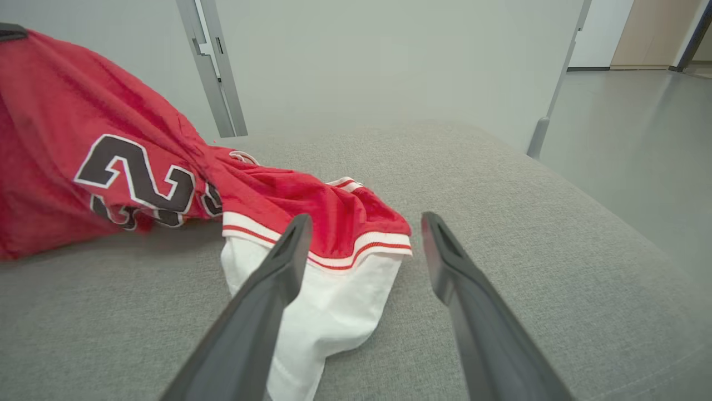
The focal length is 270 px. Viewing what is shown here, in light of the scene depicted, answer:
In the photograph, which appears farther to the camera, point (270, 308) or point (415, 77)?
point (415, 77)

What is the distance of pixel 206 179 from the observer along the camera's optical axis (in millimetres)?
230

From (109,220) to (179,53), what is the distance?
59.2 centimetres

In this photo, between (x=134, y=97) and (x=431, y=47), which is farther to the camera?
(x=431, y=47)

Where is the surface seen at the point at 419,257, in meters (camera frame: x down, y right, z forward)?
(0.050, 0.055, 0.238)

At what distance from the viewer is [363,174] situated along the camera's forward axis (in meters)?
0.344

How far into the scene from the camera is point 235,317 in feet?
0.210

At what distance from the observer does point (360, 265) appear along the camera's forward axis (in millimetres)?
191

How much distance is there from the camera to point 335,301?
18.7cm

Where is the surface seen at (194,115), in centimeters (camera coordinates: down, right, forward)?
(-22.3, -42.7, 72.2)

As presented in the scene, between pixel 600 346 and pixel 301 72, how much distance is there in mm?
752

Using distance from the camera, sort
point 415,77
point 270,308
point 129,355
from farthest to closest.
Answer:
point 415,77
point 129,355
point 270,308

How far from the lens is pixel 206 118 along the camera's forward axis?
736mm

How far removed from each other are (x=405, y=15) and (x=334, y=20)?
0.179 m

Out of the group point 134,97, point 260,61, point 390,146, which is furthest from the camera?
point 260,61

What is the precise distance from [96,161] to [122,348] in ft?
0.446

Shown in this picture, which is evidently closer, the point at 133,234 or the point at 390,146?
the point at 133,234

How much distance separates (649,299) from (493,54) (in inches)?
30.01

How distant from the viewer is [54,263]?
0.231 metres

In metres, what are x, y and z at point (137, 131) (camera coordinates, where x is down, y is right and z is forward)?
(-0.055, -0.176, 0.217)

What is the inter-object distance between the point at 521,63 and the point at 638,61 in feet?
11.096

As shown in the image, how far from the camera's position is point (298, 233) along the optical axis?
0.095 m

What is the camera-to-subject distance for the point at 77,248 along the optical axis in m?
0.244
